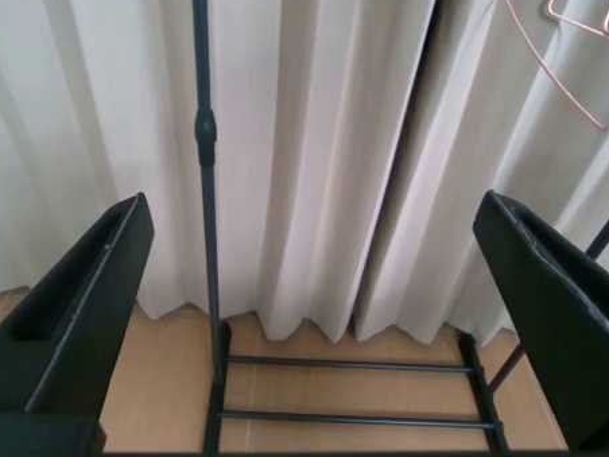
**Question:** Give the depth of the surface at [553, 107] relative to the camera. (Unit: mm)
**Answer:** 923 millimeters

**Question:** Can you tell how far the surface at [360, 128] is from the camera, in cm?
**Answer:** 93.3 centimeters

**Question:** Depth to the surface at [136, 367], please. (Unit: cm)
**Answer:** 127.8 centimeters

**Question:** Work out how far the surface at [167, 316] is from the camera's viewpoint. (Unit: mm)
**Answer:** 1420 millimeters

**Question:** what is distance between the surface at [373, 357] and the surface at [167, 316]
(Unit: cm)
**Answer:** 66.8 centimeters

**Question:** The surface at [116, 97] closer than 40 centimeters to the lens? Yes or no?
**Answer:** No

